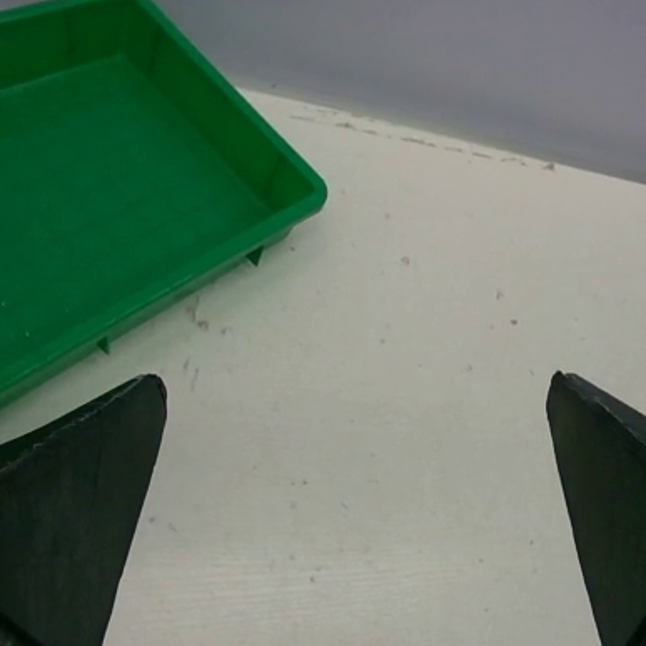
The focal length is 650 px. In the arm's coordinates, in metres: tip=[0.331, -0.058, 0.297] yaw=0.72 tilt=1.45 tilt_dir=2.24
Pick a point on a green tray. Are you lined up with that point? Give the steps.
Green tray: at (7, 206)
Going straight down, the gripper lands at: (204, 586)
Gap right in the picture ≈ -0.171 m
Gap up in the picture ≈ 0.230 m
Picture right, in the arm's axes = (cos(yaw), sin(yaw)) = (cos(0.72), sin(0.72)) = (0.752, 0.659)
Picture up, in the arm's axes = (-sin(yaw), cos(yaw)) = (-0.659, 0.752)
Move = gap right × picture right + gap up × picture up = -0.171 × (0.752, 0.659) + 0.230 × (-0.659, 0.752) = (-0.280, 0.060) m
Goal = tip + move = (0.331, -0.058) + (-0.280, 0.060) = (0.051, 0.002) m
Distance to move = √((-0.280)² + 0.060²) = 0.286 m
Lined up (within 0.02 m)? 0.286 ≥ 0.02, so no
